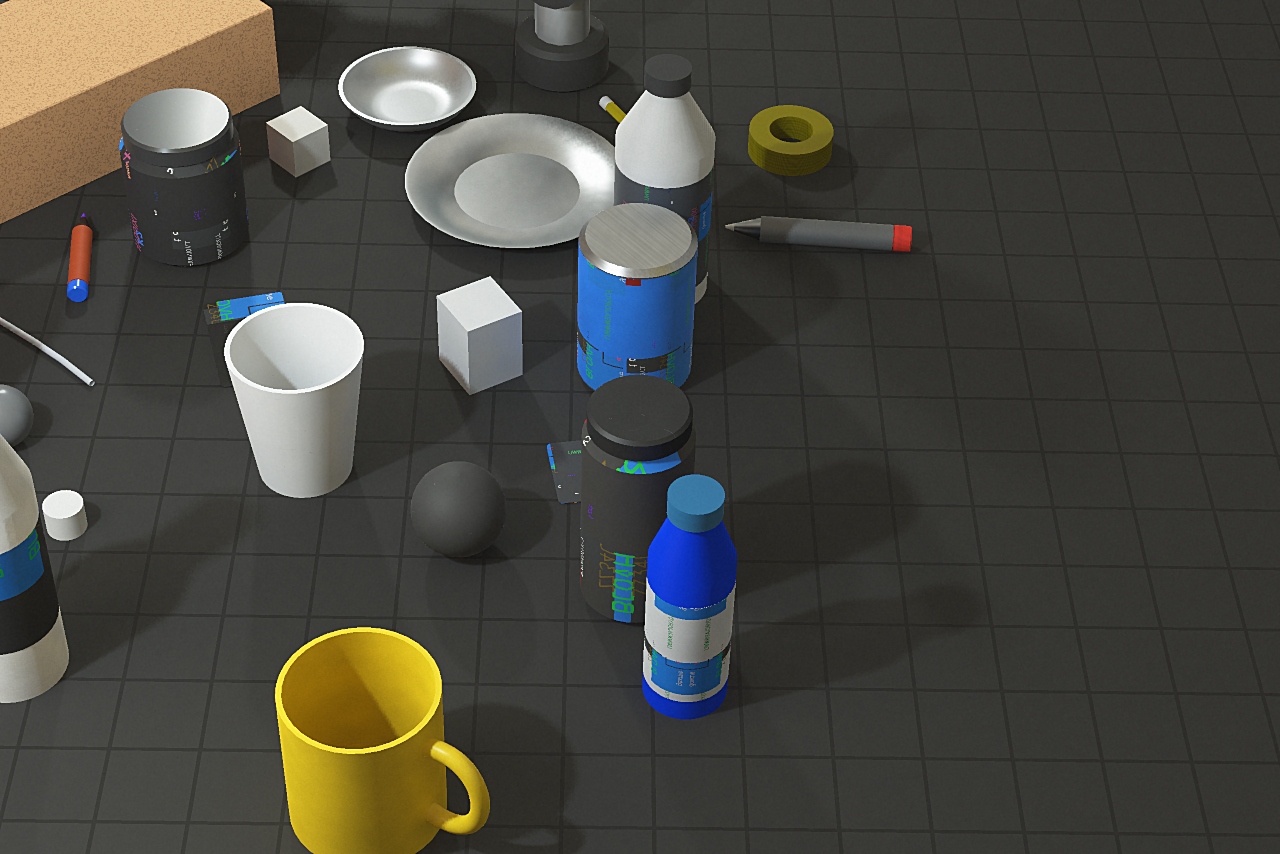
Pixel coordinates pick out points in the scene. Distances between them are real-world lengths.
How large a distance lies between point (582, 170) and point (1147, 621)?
539 mm

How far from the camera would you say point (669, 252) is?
4.676ft

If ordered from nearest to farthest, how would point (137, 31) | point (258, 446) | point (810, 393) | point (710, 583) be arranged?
point (710, 583), point (258, 446), point (810, 393), point (137, 31)

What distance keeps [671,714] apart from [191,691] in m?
0.269

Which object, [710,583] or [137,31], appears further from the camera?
[137,31]

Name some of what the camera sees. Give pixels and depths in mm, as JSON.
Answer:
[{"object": "mug", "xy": [363, 711], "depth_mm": 1255}, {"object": "jar", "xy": [629, 485], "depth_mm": 1266}]

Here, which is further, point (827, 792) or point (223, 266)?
point (223, 266)

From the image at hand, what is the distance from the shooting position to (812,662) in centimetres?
132.9

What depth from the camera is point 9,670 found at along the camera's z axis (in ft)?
4.180

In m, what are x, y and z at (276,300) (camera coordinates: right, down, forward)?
(-0.243, -0.085, 1.551)

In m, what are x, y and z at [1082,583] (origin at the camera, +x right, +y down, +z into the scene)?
(0.263, 0.093, 1.381)

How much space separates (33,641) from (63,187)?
463mm

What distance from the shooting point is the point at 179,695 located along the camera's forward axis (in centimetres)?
129.9

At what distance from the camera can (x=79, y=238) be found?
1574mm

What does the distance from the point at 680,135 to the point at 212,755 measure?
48.9cm

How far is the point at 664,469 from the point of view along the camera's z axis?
4.139 feet

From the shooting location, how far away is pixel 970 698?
131.3 cm

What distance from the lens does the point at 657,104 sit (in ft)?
4.799
